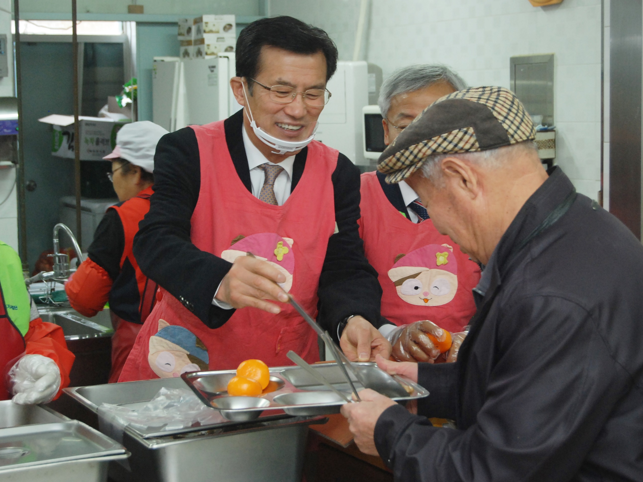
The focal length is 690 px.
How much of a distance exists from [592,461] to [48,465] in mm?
873

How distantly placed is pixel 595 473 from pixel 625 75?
92.4 inches

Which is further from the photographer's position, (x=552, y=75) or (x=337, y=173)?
(x=552, y=75)

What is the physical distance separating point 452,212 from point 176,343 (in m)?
1.02

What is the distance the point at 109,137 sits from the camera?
5.53 metres

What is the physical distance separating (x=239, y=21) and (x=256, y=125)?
4.55 m

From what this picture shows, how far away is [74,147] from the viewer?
381 cm

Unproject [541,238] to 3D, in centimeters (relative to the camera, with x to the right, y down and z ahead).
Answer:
(36, 0, 112)

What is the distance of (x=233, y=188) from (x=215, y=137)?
16 cm

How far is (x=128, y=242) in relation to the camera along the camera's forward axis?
2.74m

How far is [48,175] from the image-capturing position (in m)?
5.91

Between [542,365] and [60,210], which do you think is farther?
[60,210]

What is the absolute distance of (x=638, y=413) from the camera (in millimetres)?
1041

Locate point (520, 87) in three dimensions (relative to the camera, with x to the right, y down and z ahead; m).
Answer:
(1.17, -0.90, 4.02)

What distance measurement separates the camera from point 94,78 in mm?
5793

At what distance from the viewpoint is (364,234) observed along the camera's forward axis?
7.30ft

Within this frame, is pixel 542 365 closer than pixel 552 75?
Yes

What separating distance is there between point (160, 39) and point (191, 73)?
75cm

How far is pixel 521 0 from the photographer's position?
4046mm

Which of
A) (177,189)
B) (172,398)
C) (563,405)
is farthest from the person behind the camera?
(177,189)

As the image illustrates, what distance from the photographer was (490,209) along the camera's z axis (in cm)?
119

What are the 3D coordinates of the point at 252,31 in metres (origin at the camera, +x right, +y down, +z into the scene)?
(-0.19, -0.57, 1.88)

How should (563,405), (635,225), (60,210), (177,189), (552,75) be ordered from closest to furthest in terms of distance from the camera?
(563,405) → (177,189) → (635,225) → (552,75) → (60,210)
